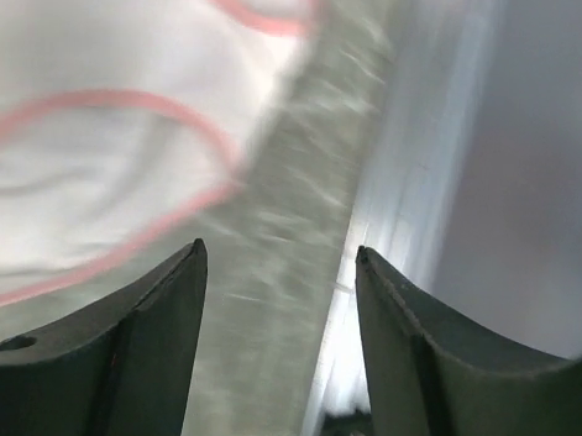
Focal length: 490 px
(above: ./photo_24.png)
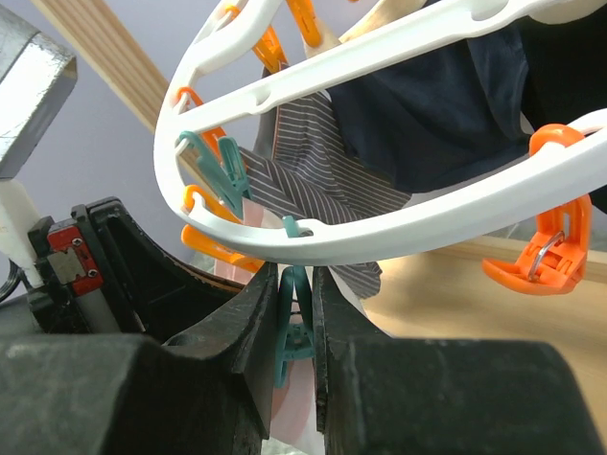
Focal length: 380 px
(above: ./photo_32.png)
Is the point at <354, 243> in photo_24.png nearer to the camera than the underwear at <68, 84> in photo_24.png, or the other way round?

The underwear at <68, 84> in photo_24.png.

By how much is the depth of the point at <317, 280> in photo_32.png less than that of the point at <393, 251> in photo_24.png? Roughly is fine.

0.25 metres.

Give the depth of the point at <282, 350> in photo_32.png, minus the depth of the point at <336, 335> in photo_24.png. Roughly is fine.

-0.23 metres.

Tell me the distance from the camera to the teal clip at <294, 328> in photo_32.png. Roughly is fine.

0.14 metres.

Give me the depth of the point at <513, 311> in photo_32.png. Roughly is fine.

0.48 metres.

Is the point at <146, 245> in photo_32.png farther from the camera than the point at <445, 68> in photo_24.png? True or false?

False.

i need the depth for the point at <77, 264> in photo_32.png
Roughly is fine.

0.11 metres.

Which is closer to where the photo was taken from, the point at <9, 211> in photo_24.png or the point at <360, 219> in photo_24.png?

The point at <9, 211> in photo_24.png.

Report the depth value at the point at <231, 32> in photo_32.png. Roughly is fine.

0.21 metres.

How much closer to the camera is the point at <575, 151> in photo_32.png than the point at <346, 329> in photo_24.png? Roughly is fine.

0.27 metres.

